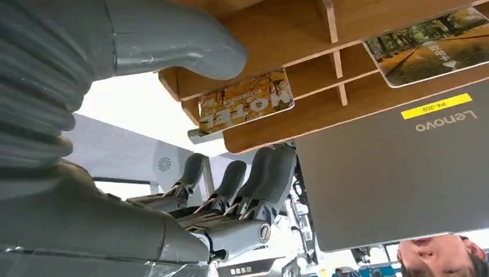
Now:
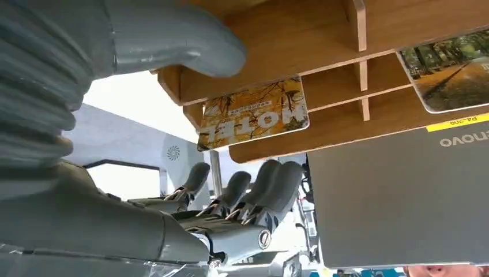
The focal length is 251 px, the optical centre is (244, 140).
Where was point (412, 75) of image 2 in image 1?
[376, 60]
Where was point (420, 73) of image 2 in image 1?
[382, 57]
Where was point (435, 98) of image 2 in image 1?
[395, 76]
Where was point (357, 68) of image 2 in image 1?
[331, 58]
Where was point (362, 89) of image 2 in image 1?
[338, 76]
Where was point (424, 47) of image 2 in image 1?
[385, 36]
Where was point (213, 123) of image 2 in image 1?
[211, 112]
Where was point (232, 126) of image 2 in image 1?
[228, 113]
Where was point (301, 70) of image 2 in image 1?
[284, 62]
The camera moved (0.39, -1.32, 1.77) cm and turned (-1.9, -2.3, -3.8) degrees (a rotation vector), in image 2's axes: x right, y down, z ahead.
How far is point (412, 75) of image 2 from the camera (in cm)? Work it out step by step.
In image 1: (376, 60)
Lens distortion: small
Without the rotation = (376, 60) rotated by (1.9, 2.3, 3.8) degrees = (396, 58)
Disparity in y = 58 - 75 = -17 px
Pixels from centre = 58 - 140 = -82 px
Depth = (focal length * move down - pixels from centre * move ahead) / disparity = (251 * (-1.32) - (-82) * 1.77) / (-17) = (-331.32 - (-145.14)) / (-17) = -186.18 / (-17) = 11.0 cm
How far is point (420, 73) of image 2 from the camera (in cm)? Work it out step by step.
In image 1: (382, 57)
Lens distortion: small
Without the rotation = (382, 57) rotated by (1.9, 2.3, 3.8) degrees = (403, 56)
Disparity in x = 403 - 420 = -17 px
Pixels from centre = 403 - 244 = 159 px
Depth = (focal length * move right - pixels from centre * move ahead) / disparity = (251 * 0.39 - 159 * 1.77) / (-17) = (97.89 - 281.43) / (-17) = -183.54 / (-17) = 10.8 cm
